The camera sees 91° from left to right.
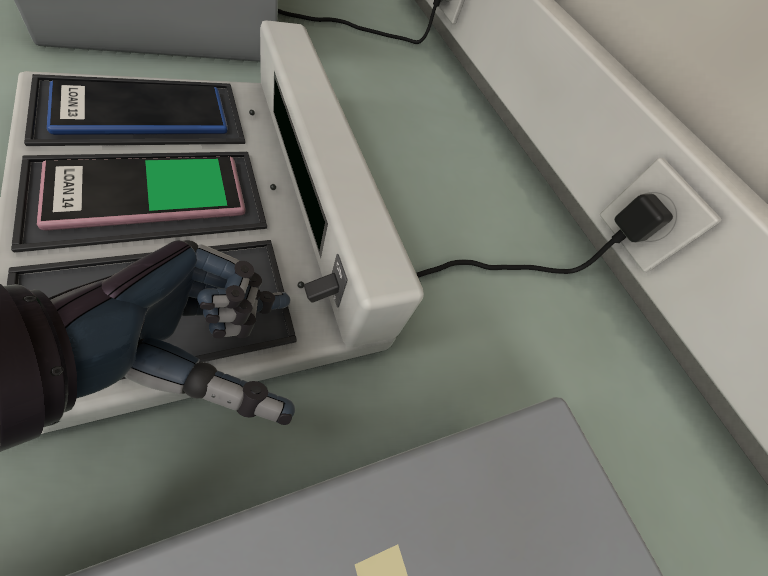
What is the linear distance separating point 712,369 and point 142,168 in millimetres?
564

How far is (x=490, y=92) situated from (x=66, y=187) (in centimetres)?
60.0

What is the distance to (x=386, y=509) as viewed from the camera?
0.17 metres

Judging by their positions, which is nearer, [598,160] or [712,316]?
[712,316]

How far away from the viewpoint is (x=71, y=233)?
0.971 ft

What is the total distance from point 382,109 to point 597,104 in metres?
0.28

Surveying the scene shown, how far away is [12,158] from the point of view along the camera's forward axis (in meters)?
0.32

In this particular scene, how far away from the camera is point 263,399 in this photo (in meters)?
0.21

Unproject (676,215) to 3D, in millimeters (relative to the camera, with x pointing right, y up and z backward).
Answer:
(284, 70, -370)

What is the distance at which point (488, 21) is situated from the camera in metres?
0.56

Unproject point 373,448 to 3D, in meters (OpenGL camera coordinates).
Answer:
(-0.008, -0.126, -0.298)

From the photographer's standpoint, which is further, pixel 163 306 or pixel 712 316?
pixel 712 316

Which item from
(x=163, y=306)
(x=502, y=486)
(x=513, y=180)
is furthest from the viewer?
(x=513, y=180)

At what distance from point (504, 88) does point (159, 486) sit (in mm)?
614

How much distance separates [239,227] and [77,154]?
0.15 m

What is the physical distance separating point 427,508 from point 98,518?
209 mm

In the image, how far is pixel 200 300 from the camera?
0.20m

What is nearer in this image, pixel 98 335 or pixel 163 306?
pixel 98 335

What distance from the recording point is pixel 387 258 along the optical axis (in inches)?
10.76

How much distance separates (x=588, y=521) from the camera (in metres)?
0.19

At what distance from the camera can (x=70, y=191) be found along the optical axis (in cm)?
30.4

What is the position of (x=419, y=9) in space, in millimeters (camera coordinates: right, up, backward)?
(72, 564, -771)

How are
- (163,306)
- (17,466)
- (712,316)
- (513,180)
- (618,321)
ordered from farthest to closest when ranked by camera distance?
(513,180) > (618,321) > (712,316) > (17,466) > (163,306)
